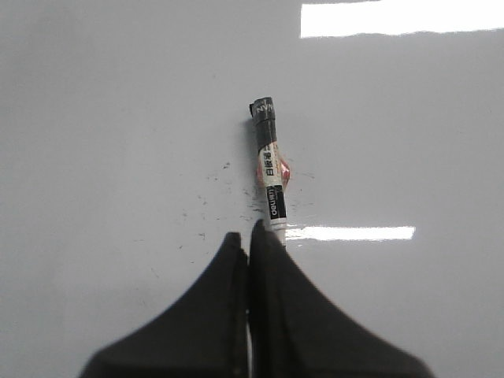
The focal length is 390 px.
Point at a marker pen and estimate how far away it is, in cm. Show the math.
Location: (273, 171)
Edges: (261, 99), (285, 241)
Apparent size = √((285 - 261)² + (241 - 99)²) = 144 px
Real size ≈ 12.4 cm
Depth = focal length × real size / apparent size = 390 × 12.4 / 144 = 33.6 cm
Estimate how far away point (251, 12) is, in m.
0.383
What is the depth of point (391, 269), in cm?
33.5
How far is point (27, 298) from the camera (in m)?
0.331
